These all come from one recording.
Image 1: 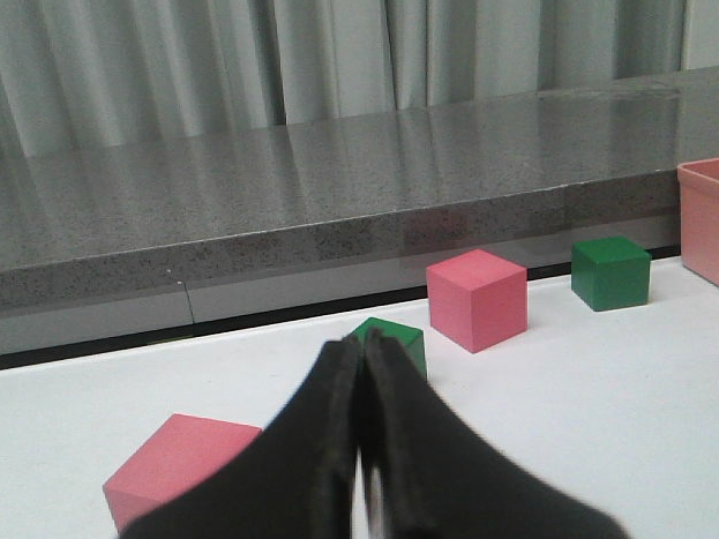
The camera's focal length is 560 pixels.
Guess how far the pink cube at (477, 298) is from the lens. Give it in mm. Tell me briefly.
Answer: Looks like 454 mm.
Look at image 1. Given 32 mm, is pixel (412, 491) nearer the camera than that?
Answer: No.
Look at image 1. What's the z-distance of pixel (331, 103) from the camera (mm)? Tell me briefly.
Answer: About 1124 mm.
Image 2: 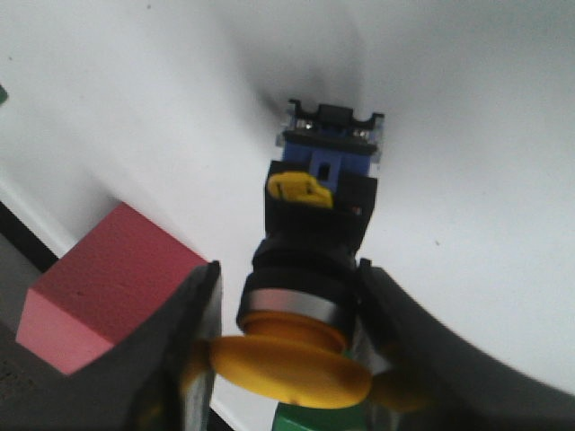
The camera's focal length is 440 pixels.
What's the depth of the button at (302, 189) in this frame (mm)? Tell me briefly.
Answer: Looks like 119 mm.
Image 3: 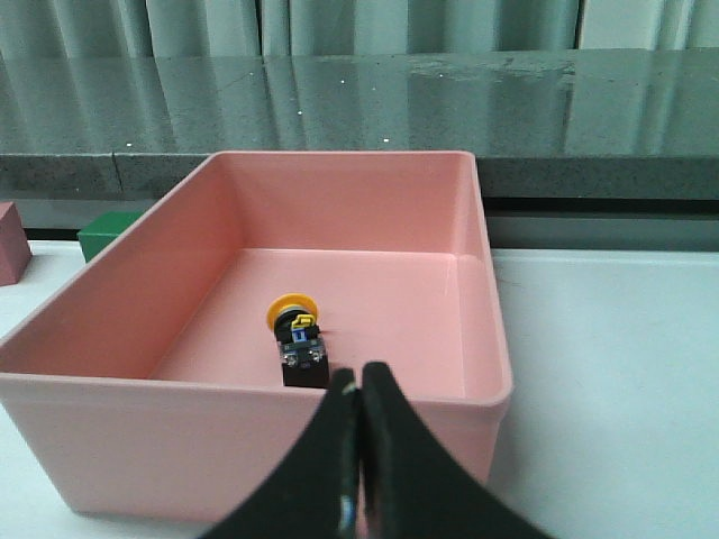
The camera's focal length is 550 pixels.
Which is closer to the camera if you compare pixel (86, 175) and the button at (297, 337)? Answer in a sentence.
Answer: It's the button at (297, 337).
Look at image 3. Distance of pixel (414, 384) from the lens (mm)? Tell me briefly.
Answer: About 373 mm.
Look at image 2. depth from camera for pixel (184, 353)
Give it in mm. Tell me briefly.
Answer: Around 79 mm.
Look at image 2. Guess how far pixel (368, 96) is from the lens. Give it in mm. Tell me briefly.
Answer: About 142 mm from the camera.
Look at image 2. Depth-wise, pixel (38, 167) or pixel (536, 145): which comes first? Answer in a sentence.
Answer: Pretty sure it's pixel (536, 145).
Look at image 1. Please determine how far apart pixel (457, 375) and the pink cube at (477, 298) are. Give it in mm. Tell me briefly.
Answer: Close to 63 mm.
